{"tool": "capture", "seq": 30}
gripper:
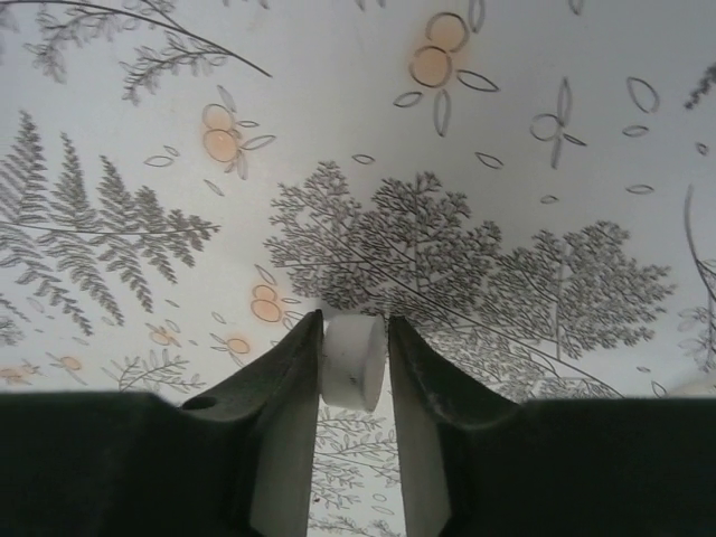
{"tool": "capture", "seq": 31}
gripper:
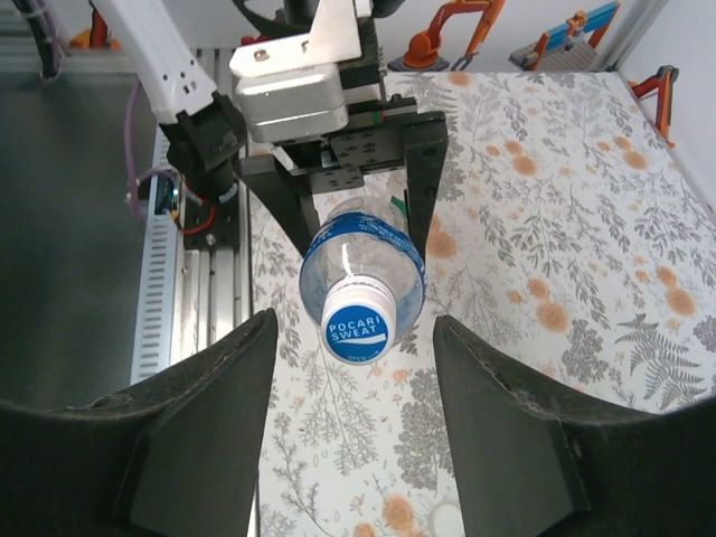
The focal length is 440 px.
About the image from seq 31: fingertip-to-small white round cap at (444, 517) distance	387 mm
